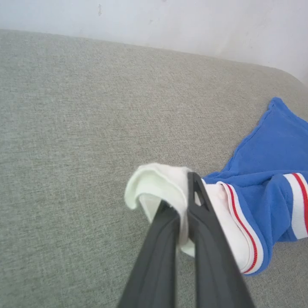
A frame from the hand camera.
> whats closer to the camera point <212, 123> or point <218, 248>
Tell me briefly.
Point <218, 248>, I think.
> which is nearer, point <188, 208> or point <280, 138>
Tell me briefly.
That's point <188, 208>.
> So which is further, point <74, 136> or point <77, 85>? Tell me briefly.
Point <77, 85>, by depth.
